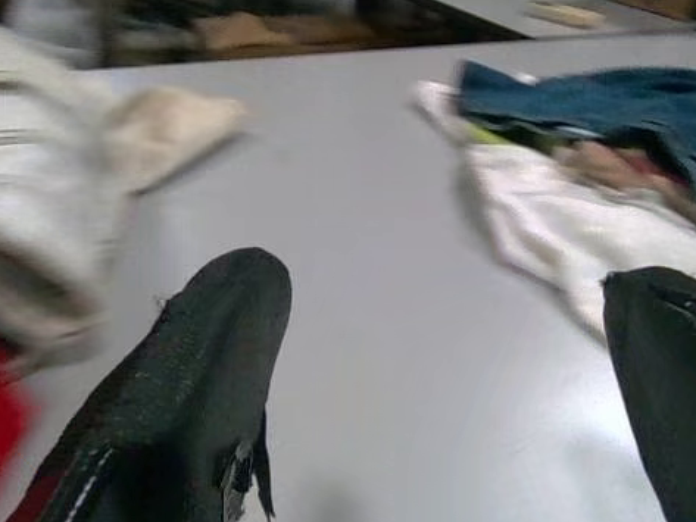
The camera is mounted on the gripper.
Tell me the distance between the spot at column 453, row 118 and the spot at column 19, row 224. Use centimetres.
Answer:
I'd say 36.2 centimetres.
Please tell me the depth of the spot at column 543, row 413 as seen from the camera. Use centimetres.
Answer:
Somewhere near 25.1 centimetres.
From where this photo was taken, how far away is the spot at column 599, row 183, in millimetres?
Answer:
The spot at column 599, row 183 sits about 364 millimetres away.
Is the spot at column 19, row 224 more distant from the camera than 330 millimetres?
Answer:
nope
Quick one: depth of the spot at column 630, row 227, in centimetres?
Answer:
33.0 centimetres from the camera.
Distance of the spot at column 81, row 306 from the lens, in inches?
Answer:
That's 10.8 inches.
